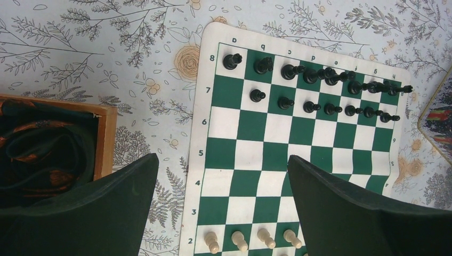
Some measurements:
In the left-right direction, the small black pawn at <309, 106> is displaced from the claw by 0.111 metres right.
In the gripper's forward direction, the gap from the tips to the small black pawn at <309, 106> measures 0.136 metres.
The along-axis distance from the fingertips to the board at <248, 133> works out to 0.101 metres.
